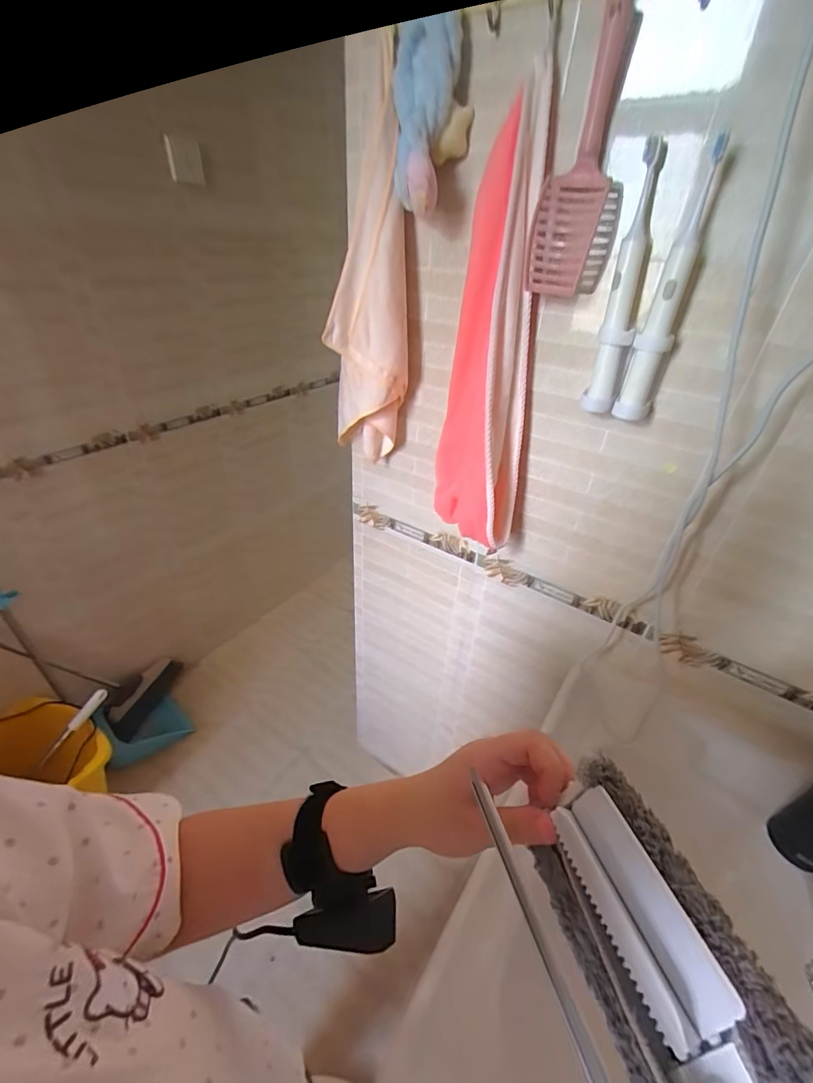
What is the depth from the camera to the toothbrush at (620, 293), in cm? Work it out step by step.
Opposite edges: (664, 139), (597, 413)
Actual size across the line of sight ≈ 31.8 cm
Size in the image = sqrt((664 - 597)^2 + (413 - 139)^2) = 282 px
Focal length ≈ 440 px
Distance = focal length * actual size / size in the image = 440 * 31.8 / 282 = 49.6 cm
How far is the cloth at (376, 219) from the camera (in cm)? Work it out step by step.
Opposite edges: (381, 29), (392, 451)
Actual size across the line of sight ≈ 63.7 cm
Size in the image = sqrt((392 - 381)^2 + (451 - 29)^2) = 422 px
Distance = focal length * actual size / size in the image = 440 * 63.7 / 422 = 66.4 cm
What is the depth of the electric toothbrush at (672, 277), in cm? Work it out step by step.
Opposite edges: (727, 133), (626, 422)
Actual size across the line of sight ≈ 33.1 cm
Size in the image = sqrt((727 - 626)^2 + (422 - 133)^2) = 306 px
Distance = focal length * actual size / size in the image = 440 * 33.1 / 306 = 47.6 cm
